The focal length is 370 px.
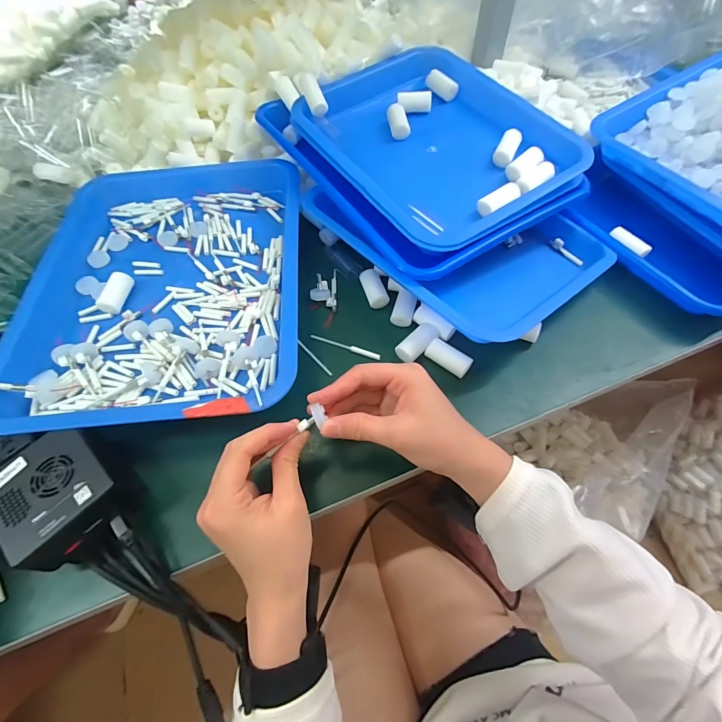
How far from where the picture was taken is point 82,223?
1.386 ft

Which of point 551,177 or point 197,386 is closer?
point 197,386

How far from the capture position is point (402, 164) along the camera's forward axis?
0.407m

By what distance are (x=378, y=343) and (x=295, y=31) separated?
16.24 inches

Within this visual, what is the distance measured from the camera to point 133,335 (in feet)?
1.117

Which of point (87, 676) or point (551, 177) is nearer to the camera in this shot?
point (551, 177)

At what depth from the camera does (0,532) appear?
0.246 meters

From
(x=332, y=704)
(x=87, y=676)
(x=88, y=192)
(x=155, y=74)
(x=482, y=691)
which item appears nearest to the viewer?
(x=332, y=704)

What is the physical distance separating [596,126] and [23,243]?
0.709 meters

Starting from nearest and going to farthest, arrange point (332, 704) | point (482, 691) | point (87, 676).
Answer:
point (332, 704) < point (482, 691) < point (87, 676)

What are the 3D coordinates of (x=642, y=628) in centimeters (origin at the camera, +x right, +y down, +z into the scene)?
(17.9, 17.0, 23.4)

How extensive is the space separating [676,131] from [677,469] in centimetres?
73.7

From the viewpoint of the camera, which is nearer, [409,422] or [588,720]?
[409,422]

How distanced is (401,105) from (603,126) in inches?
9.41

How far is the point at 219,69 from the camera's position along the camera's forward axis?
0.470 m

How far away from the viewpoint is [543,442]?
0.637m

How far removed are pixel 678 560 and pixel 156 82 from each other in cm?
136.7

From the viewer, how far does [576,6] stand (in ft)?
1.678

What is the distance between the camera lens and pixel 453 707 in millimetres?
339

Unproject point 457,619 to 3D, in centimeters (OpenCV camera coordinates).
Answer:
(10.4, 28.0, 40.0)

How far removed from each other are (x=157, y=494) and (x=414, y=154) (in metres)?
0.429

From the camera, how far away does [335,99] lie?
0.443 meters

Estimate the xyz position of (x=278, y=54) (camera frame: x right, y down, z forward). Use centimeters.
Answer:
(-9.9, -37.1, 44.7)
